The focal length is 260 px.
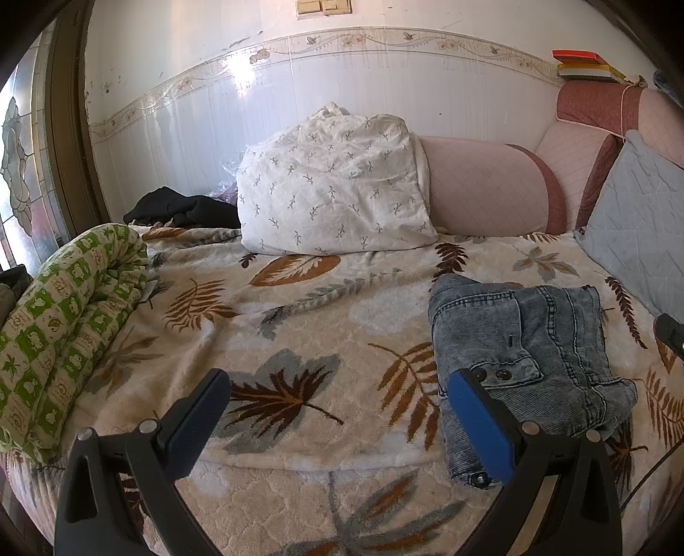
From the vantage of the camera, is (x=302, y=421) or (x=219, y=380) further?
(x=302, y=421)

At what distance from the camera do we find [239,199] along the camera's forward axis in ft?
1.649

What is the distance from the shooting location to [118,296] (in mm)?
343

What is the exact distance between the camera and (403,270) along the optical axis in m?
0.419

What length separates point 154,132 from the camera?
68.8 cm

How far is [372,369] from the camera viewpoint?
0.886 ft

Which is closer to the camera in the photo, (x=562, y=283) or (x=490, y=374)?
(x=490, y=374)

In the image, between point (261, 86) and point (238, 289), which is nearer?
point (238, 289)

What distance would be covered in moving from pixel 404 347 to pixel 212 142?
89.5 cm

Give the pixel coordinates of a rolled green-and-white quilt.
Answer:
[64, 324]

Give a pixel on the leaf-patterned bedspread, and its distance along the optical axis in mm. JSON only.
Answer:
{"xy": [299, 342], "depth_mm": 310}

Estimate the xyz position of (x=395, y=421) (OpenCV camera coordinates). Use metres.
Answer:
(0.052, 0.116, 0.215)

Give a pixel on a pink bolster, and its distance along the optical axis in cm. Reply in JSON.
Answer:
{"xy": [483, 188], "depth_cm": 49.7}

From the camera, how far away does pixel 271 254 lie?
49.9 cm

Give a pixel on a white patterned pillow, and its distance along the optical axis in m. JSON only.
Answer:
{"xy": [334, 188], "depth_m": 0.438}

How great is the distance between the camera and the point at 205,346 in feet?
0.959

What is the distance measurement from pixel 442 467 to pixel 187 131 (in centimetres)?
110.2

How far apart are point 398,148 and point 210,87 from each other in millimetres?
702

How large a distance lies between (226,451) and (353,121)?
23.64 inches

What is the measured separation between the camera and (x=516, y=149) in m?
0.557

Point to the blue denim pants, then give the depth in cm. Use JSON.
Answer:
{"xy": [526, 355], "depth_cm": 19.0}

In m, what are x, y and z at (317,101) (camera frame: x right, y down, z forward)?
(-0.062, -0.594, 0.650)
